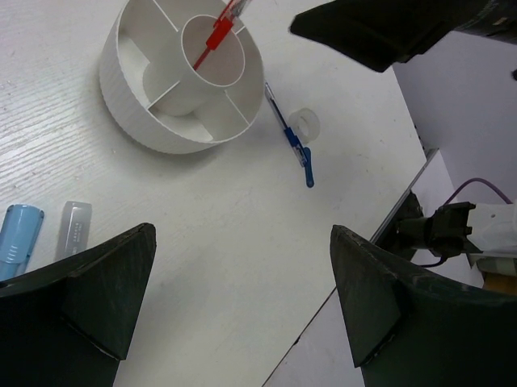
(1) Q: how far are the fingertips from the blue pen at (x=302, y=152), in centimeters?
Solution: 35.3 centimetres.
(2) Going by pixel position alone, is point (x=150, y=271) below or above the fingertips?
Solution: Below.
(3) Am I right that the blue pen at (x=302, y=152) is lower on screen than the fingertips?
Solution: No.
